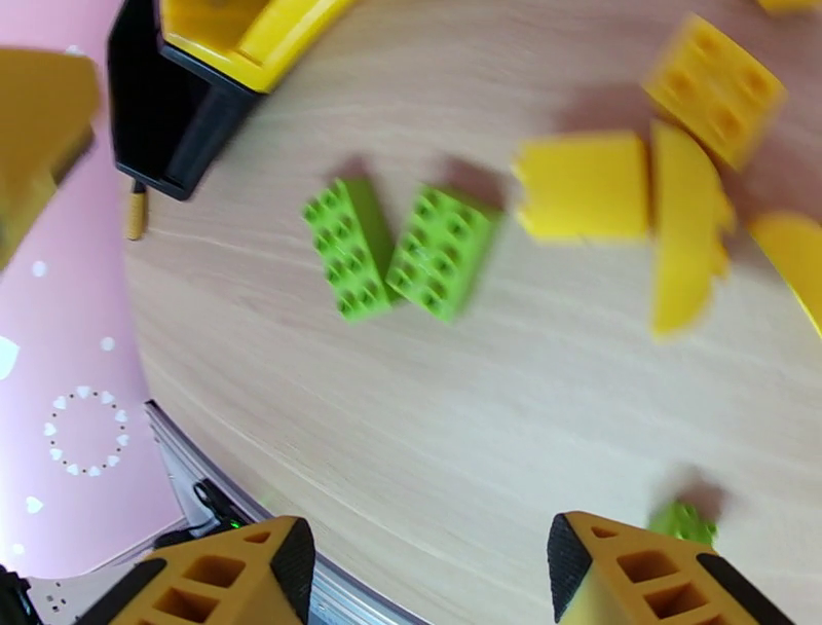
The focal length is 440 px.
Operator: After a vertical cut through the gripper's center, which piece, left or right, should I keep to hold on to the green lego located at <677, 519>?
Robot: right
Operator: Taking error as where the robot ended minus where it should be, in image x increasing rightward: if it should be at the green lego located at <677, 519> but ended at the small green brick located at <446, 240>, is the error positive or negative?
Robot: negative
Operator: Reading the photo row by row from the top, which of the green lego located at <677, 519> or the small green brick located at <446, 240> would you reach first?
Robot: the small green brick
